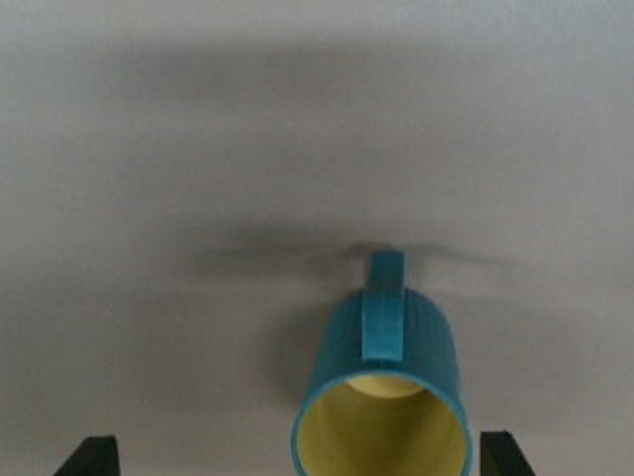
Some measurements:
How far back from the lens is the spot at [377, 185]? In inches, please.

The depth is 13 inches.

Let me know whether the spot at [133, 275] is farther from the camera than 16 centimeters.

Yes

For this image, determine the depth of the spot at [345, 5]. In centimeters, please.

Approximately 30 centimeters.

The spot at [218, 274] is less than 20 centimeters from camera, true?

No

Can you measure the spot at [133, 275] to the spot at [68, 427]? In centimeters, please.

I get 13 centimeters.

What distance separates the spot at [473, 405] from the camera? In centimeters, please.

That's 37 centimeters.

